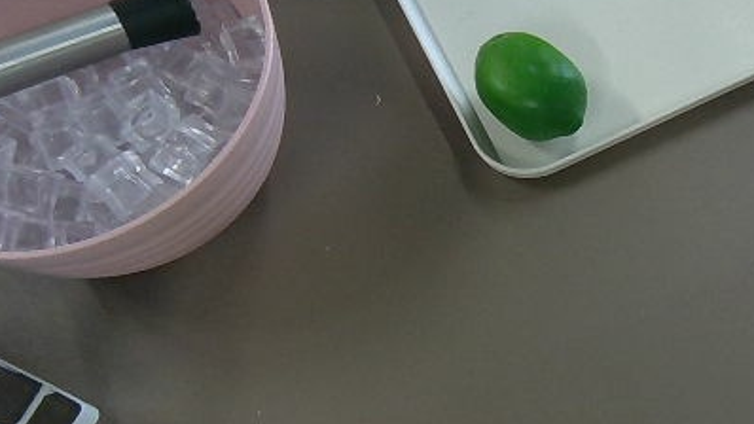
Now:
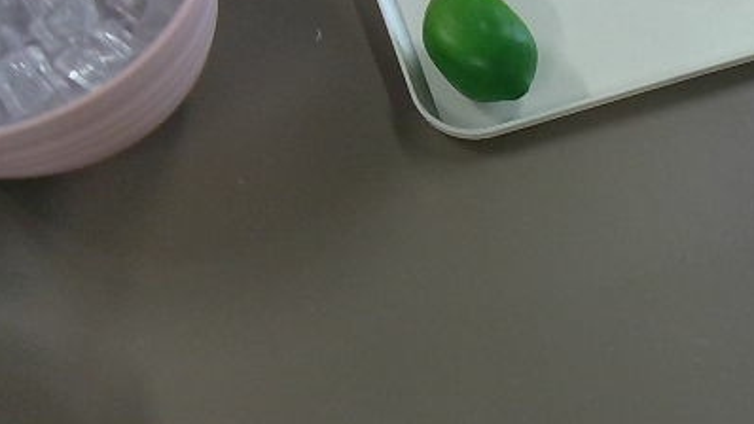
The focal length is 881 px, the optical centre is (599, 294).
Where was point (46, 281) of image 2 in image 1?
[162, 366]
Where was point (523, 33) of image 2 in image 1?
[570, 69]
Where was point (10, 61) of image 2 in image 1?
[109, 167]
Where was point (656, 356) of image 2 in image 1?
[744, 361]
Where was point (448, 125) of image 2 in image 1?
[510, 168]
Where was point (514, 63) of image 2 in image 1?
[565, 99]
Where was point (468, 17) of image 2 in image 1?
[517, 63]
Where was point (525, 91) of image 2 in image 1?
[580, 125]
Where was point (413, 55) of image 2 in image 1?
[469, 106]
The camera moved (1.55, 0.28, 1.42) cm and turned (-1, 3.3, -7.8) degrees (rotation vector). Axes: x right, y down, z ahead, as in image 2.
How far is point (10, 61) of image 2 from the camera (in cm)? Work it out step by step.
In image 1: (109, 167)
Lens distortion: small
With the camera's turn undone = (109, 167) rotated by (1, -3.3, 7.8) degrees = (63, 75)
Parallax in x = 63 - 10 = 53 px
Pixels from centre = 63 - 599 = -536 px
Depth = (focal length × move right - pixels from centre × move ahead) / parallax = (881 × 1.55 - (-536) × 1.42) / 53 = (1365.55 - (-761.12)) / 53 = 2126.67 / 53 = 40.1 cm
